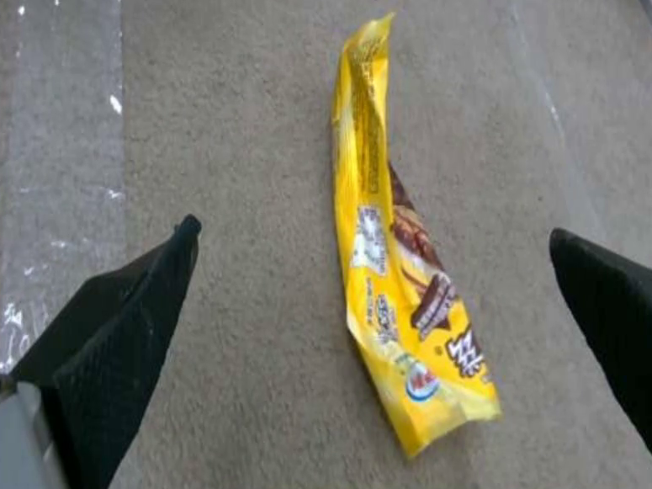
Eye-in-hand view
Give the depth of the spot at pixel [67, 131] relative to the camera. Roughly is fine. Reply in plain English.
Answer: Looks like 7 inches.
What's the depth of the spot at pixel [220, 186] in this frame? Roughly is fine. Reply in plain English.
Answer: I'd say 8 inches.
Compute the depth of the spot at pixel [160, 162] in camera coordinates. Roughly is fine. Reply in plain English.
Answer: 8 inches, roughly.
